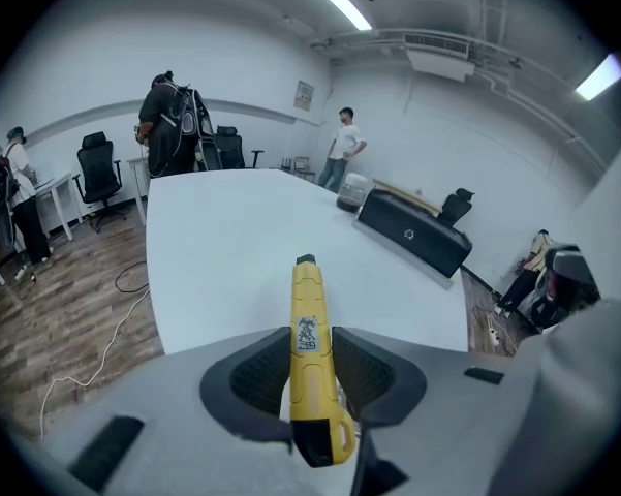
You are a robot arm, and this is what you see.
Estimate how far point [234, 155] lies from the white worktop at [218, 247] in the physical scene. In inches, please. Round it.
They're about 102in apart.
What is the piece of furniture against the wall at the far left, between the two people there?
A black office chair
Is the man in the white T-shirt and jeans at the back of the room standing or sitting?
Standing
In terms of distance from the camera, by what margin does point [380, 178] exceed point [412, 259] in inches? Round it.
That's about 95in.
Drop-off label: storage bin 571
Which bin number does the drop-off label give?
Bin 571
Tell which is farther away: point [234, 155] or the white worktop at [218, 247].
Point [234, 155] is further away.
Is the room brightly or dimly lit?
Brightly
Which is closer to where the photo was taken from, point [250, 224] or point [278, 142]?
Point [250, 224].
